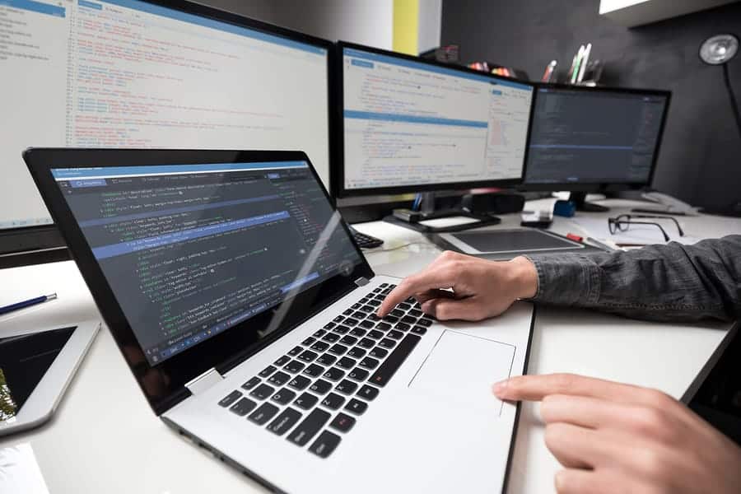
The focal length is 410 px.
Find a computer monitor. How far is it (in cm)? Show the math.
Position in the image: (426, 124)
Edges: (339, 116), (525, 137)
Size in pixels = √((525 - 339)² + (137 - 116)²) = 187 px
Physical size ≈ 40.1 cm
Depth = focal length · physical size / size in pixels = 410 · 40.1 / 187 = 87.9 cm
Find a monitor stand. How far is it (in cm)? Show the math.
Position in the image: (436, 214)
Edges: (384, 217), (500, 221)
Size in pixels = √((500 - 384)² + (221 - 217)²) = 116 px
Physical size ≈ 28.4 cm
Depth = focal length · physical size / size in pixels = 410 · 28.4 / 116 = 100.4 cm
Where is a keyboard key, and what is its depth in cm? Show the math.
Position in the image: (394, 360)
Edges: (375, 384), (416, 335)
Size in pixels = √((416 - 375)² + (384 - 335)²) = 64 px
Physical size ≈ 6.3 cm
Depth = focal length · physical size / size in pixels = 410 · 6.3 / 64 = 40.4 cm
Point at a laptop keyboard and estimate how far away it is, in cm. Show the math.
Position in the image: (331, 374)
Edges: (257, 425), (420, 309)
Size in pixels = √((420 - 257)² + (425 - 309)²) = 200 px
Physical size ≈ 18.4 cm
Depth = focal length · physical size / size in pixels = 410 · 18.4 / 200 = 37.7 cm
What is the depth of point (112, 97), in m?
0.530
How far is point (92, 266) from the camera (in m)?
0.359
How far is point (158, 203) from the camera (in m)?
0.418
